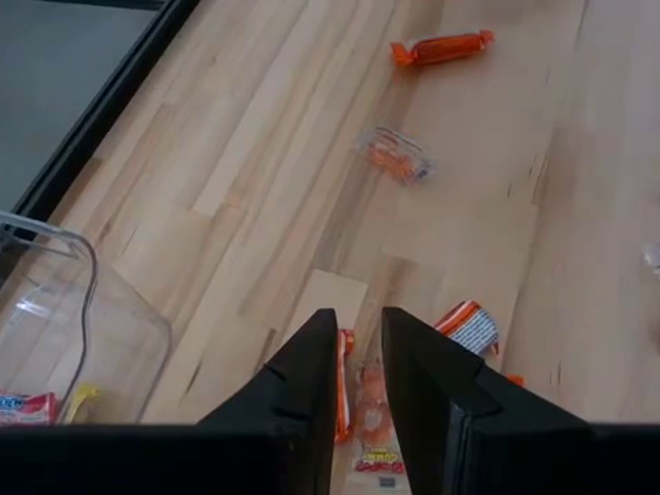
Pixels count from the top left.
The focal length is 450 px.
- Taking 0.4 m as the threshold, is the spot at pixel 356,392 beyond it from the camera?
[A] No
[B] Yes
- [A] No
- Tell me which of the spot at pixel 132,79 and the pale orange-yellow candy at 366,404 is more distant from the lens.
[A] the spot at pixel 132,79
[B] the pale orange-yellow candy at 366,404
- [A] the spot at pixel 132,79
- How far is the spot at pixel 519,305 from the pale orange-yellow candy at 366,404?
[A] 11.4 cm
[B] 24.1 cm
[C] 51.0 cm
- [A] 11.4 cm
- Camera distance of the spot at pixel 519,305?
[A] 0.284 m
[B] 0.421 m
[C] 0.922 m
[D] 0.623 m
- [A] 0.284 m
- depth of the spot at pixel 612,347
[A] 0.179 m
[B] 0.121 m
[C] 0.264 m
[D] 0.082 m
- [C] 0.264 m
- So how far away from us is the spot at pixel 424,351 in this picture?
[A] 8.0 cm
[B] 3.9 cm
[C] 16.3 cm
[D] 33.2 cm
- [A] 8.0 cm
